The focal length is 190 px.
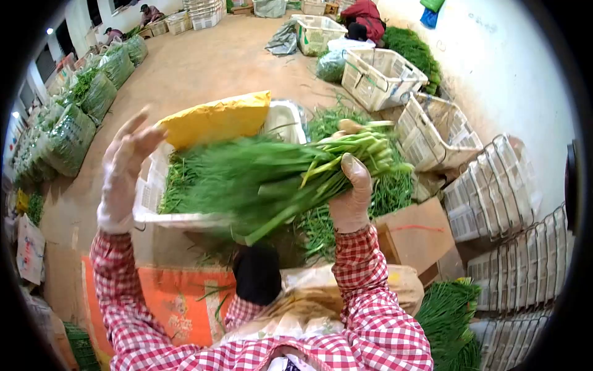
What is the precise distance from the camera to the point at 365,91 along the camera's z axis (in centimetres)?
123.5

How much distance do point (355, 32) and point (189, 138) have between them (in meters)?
2.00

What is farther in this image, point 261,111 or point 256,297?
point 261,111

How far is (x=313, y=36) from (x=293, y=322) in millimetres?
2133

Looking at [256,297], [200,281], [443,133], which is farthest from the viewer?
[443,133]

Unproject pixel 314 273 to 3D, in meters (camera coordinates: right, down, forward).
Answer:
(0.075, 0.278, 0.566)

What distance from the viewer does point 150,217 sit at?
0.50m

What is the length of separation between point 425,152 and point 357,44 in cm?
108.0

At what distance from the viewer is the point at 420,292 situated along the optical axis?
37.3 centimetres

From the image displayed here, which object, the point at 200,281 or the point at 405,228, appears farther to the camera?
the point at 200,281

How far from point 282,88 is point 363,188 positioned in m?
1.35

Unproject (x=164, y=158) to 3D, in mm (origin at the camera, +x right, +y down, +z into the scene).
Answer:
(-619, -140, 767)

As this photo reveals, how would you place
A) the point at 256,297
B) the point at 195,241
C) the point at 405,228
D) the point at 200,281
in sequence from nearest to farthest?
the point at 256,297
the point at 405,228
the point at 200,281
the point at 195,241

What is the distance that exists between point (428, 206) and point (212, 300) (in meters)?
1.09

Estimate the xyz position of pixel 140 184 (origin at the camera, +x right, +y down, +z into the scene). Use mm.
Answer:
(-614, -13, 589)

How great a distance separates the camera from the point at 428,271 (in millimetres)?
633

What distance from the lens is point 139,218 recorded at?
0.49m

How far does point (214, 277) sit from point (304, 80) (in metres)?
1.54

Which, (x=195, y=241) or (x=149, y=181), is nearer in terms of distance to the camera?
(x=149, y=181)

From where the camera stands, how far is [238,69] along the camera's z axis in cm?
141.3

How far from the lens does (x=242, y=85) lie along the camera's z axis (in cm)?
128.9

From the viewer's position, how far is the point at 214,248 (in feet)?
2.61

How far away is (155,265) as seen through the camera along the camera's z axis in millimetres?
714
